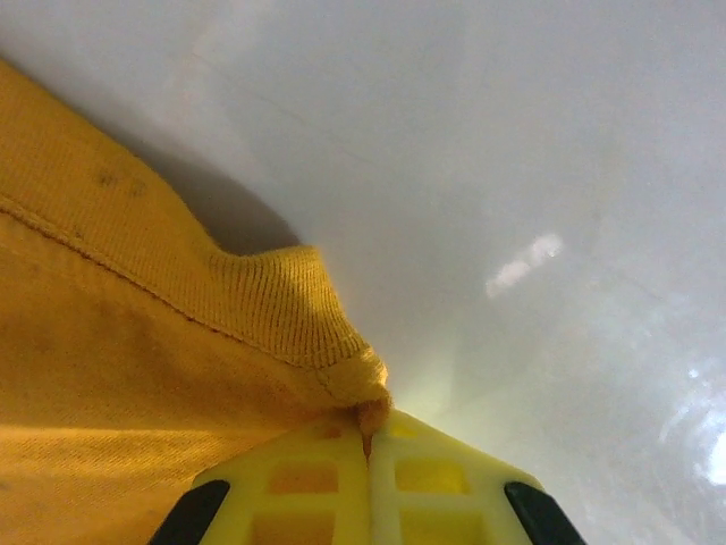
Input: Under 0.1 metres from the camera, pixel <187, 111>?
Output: yes
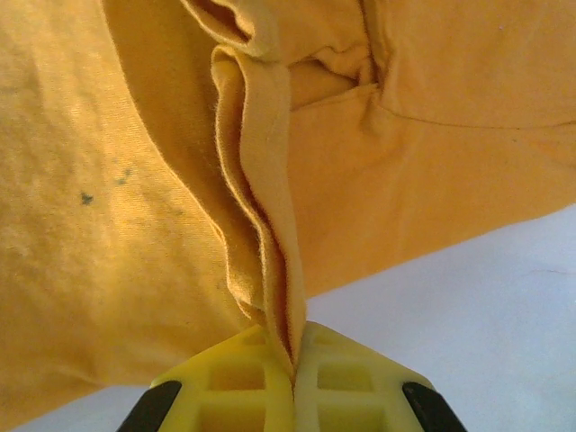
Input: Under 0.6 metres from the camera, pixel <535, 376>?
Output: yes
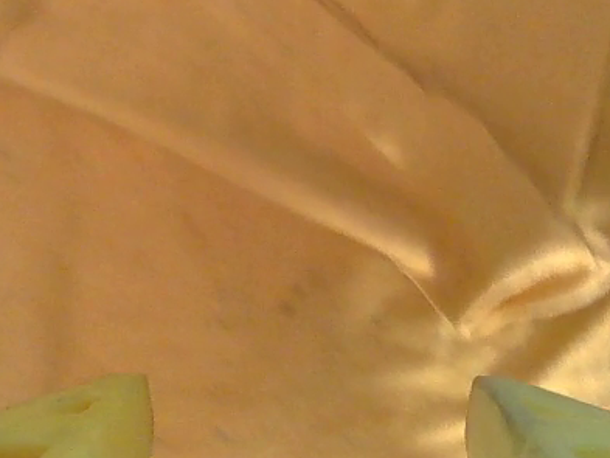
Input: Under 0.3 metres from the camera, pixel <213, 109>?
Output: yes
